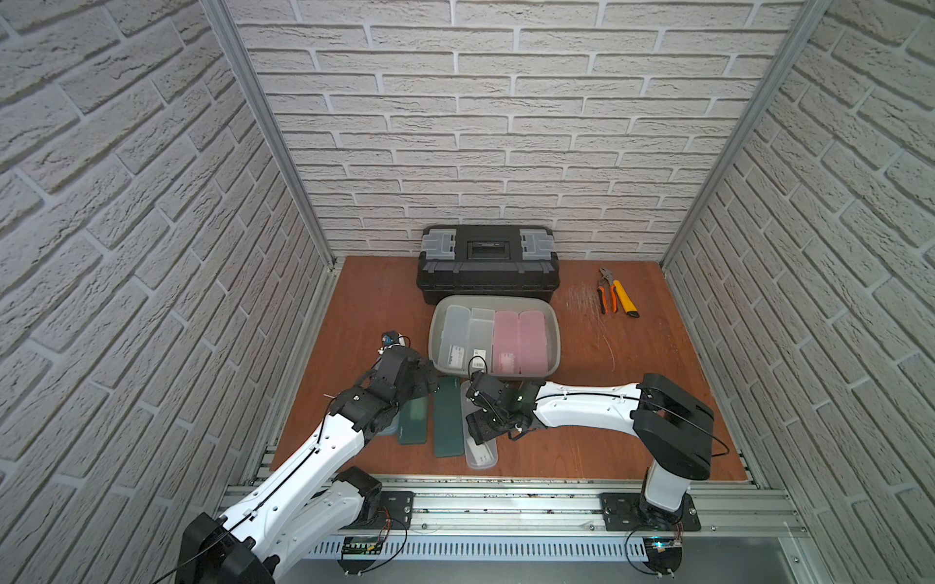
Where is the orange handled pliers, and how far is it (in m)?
(607, 278), 1.184 m
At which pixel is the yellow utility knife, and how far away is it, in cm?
(630, 310), 109.1 cm
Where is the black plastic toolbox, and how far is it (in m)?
(460, 260), 0.987 m
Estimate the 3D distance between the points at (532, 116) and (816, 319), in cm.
75.9
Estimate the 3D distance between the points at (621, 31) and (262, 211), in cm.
93.3
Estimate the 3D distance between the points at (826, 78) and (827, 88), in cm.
2.4
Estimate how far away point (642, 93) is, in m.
0.848
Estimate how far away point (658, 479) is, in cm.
57.5
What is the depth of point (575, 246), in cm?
123.4
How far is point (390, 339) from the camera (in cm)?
72.5
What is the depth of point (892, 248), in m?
0.571
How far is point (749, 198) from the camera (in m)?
0.890
